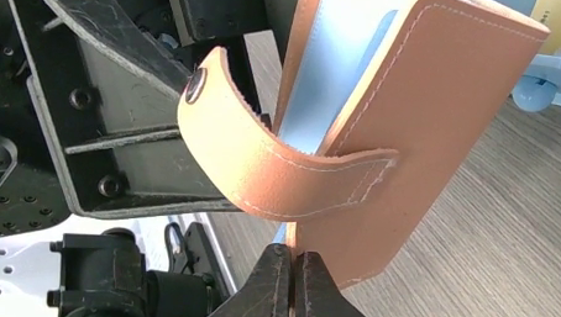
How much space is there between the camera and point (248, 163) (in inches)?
4.63

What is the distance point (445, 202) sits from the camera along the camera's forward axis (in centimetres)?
32.1

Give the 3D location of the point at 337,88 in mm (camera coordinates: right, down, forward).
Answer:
(15, -18, 136)

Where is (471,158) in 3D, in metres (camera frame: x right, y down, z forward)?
(0.114, 0.000, 0.314)

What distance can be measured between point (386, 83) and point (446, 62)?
1.5 cm

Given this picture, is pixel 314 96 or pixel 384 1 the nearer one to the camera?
pixel 384 1

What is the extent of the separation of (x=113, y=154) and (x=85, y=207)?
0.77 inches

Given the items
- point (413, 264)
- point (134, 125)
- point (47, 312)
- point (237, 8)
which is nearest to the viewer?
point (134, 125)

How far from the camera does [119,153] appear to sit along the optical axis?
0.179 m

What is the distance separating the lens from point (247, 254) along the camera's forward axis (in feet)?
1.606

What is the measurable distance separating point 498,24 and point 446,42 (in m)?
0.014

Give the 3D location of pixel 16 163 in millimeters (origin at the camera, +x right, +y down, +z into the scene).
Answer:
(-132, 3, 275)

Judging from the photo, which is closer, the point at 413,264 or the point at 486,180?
the point at 486,180

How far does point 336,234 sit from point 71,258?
13.70 inches

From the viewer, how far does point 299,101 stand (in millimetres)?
148

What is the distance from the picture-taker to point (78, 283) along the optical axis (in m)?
0.422

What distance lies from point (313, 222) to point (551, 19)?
0.678ft

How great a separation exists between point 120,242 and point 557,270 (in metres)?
0.345

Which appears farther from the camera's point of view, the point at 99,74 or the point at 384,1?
the point at 99,74

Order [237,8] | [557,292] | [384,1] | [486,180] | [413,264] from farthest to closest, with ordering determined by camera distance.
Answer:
[413,264]
[486,180]
[557,292]
[237,8]
[384,1]

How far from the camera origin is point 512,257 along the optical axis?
0.275 metres

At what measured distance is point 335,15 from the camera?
5.24 inches

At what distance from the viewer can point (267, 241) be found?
0.470 meters
